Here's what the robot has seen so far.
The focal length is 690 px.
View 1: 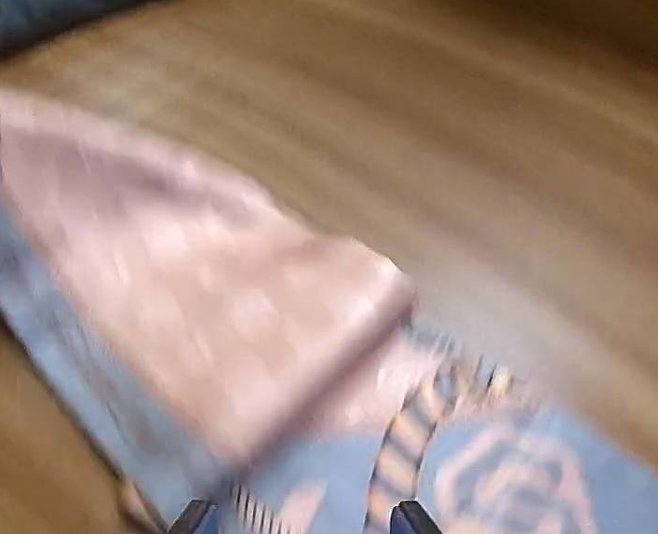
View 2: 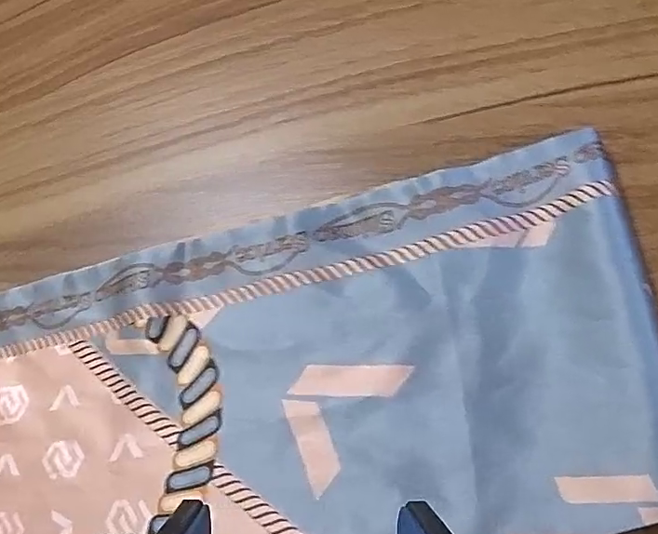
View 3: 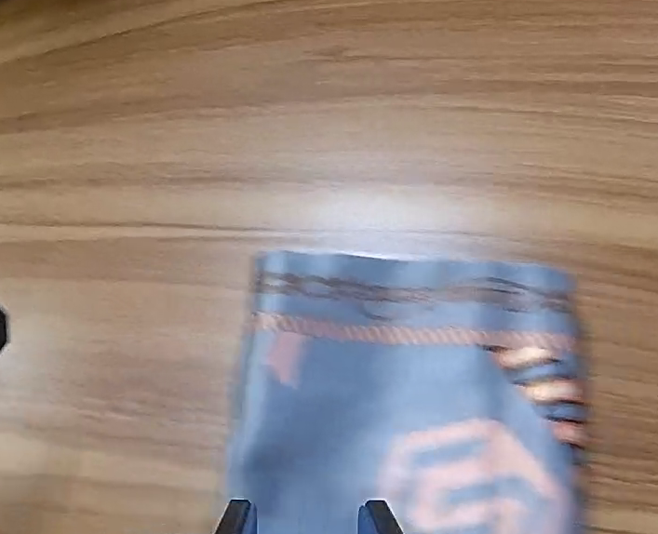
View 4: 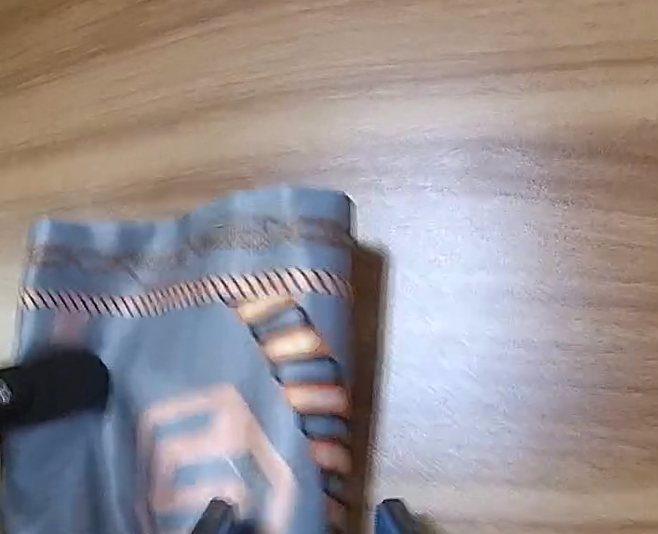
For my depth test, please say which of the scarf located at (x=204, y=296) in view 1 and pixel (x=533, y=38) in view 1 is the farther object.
pixel (x=533, y=38) in view 1
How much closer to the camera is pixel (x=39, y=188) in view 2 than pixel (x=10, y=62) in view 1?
0.086m
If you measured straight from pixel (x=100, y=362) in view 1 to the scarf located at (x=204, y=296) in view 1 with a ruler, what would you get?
0.045m
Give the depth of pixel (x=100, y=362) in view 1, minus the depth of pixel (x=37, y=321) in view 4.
0.031m
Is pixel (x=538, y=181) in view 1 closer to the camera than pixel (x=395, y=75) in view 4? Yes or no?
no
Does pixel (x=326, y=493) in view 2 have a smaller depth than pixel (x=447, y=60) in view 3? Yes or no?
yes
